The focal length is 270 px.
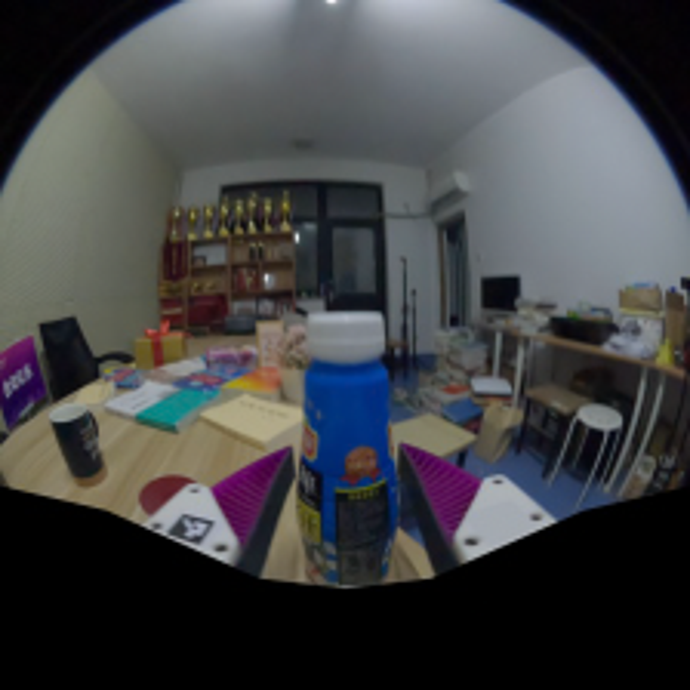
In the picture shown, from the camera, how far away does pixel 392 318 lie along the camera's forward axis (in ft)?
12.554

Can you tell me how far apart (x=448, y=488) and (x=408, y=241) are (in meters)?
3.997

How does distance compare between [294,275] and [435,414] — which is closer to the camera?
[435,414]

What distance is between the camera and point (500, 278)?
7.576ft

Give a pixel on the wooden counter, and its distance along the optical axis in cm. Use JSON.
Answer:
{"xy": [140, 463], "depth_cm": 27.7}

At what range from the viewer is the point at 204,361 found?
0.864 m

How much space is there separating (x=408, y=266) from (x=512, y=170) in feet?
7.113

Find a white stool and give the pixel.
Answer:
(599,417)

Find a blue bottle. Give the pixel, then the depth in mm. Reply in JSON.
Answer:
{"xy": [349, 463], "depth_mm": 102}

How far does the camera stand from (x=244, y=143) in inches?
97.63

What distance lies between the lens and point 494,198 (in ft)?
7.111

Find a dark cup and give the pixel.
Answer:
(78, 442)

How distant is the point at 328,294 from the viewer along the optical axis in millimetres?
3586

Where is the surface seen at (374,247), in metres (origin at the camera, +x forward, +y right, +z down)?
(3.622, 0.388, -1.346)

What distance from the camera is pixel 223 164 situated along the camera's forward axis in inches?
115.01

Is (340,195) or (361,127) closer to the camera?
(361,127)

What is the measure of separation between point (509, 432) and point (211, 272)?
360.2 centimetres

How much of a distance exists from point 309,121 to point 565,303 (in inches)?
122.47

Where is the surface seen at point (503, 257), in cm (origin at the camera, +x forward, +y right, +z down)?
(225.4, 156.5, -86.0)

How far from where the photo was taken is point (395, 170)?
3.422 metres

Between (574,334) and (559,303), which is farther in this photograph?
(559,303)
